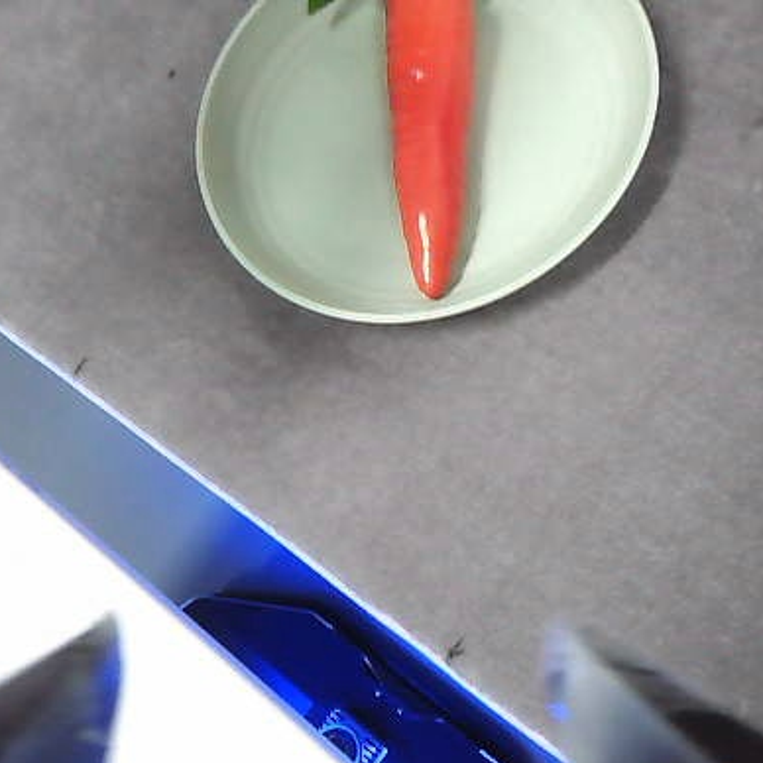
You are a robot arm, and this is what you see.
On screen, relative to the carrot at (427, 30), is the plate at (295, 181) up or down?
down
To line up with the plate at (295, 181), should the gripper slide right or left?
left
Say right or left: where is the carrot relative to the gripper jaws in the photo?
right
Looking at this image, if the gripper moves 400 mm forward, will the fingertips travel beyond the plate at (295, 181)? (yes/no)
yes
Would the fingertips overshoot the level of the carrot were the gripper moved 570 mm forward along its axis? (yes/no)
yes
